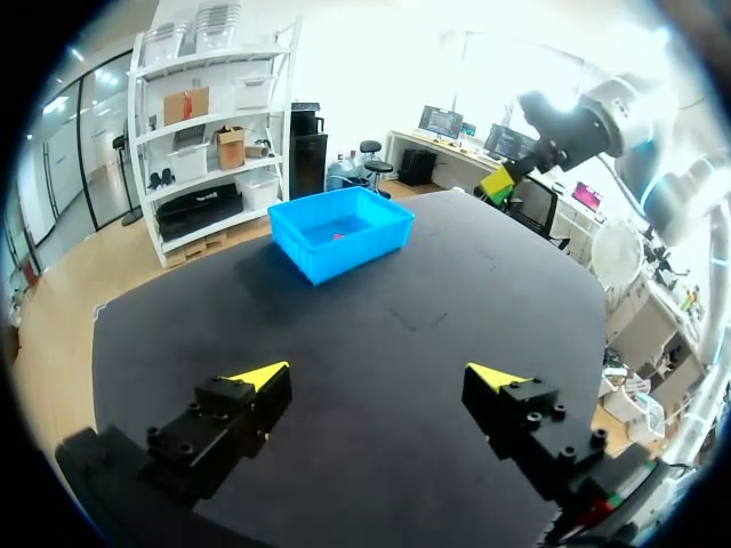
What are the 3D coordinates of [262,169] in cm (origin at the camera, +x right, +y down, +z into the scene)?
(-98.4, -94.7, 175.2)

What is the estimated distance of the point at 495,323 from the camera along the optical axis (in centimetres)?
35.5

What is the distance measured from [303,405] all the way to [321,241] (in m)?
0.309

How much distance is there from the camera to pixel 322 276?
367mm

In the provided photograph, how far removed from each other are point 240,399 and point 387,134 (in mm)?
3044

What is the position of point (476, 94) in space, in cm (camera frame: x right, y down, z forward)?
(139.6, -257.1, 238.0)

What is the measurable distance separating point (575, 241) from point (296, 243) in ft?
9.165

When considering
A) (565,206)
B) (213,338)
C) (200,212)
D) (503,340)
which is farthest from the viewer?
(565,206)

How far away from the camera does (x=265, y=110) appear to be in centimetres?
120.2

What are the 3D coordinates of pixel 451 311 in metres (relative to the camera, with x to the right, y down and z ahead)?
(0.119, 0.050, 0.365)

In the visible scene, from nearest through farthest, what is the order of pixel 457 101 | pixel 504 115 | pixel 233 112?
pixel 233 112, pixel 504 115, pixel 457 101

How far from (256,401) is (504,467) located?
0.278 metres

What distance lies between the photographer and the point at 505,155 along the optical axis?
217.8 cm

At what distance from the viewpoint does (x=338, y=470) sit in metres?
0.175

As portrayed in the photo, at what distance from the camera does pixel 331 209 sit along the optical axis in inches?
19.52

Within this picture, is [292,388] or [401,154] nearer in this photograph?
[292,388]

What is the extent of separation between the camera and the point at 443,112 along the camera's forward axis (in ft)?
8.067

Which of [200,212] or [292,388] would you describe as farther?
[200,212]

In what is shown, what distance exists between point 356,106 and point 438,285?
98.21 inches

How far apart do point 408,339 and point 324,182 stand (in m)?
2.125

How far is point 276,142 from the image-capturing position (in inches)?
66.20

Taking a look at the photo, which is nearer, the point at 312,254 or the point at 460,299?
the point at 312,254

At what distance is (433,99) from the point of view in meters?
2.611
